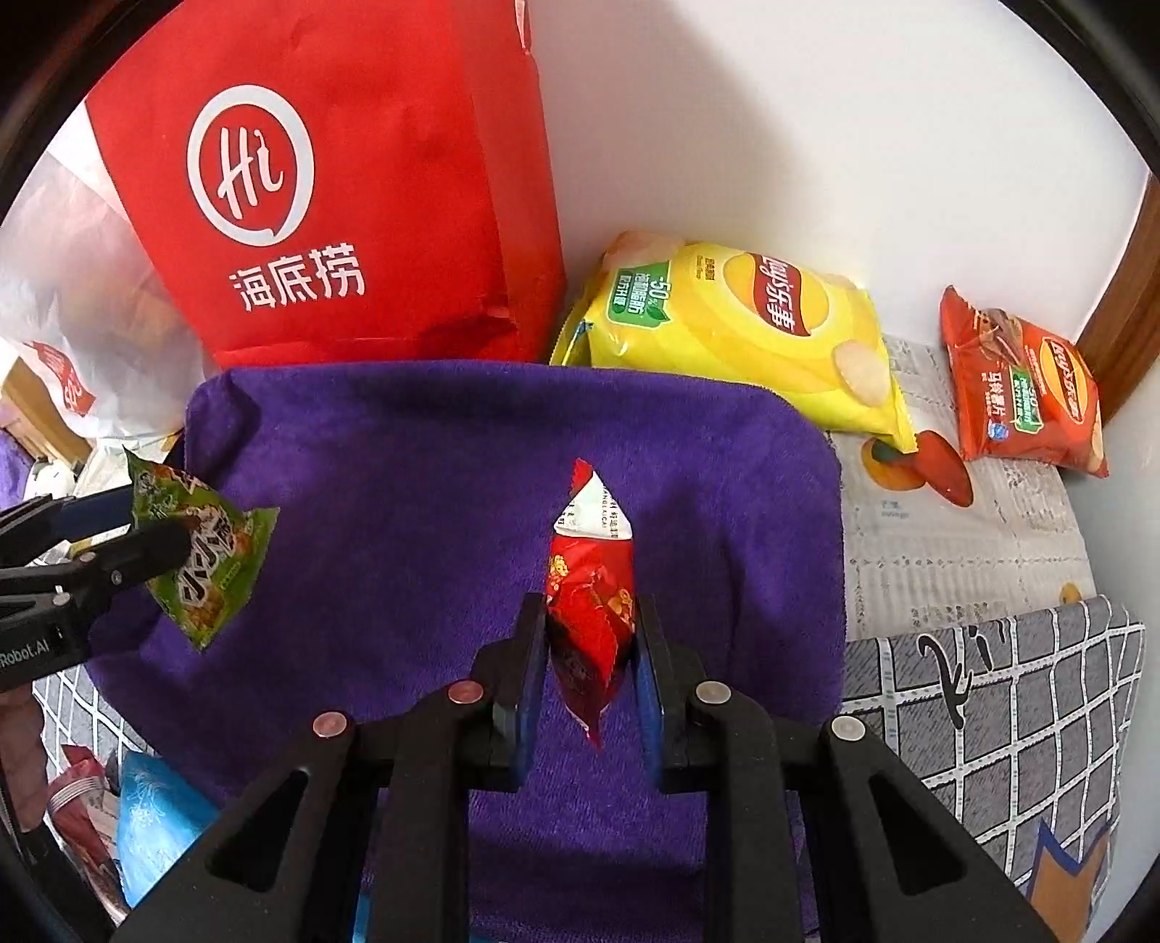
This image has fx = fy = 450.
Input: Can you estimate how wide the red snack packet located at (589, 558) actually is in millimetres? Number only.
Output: 21
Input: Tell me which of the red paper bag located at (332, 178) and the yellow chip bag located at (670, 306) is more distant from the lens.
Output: yellow chip bag
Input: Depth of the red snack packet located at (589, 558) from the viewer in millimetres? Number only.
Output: 114
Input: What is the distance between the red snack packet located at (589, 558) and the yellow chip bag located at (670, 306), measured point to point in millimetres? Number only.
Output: 135
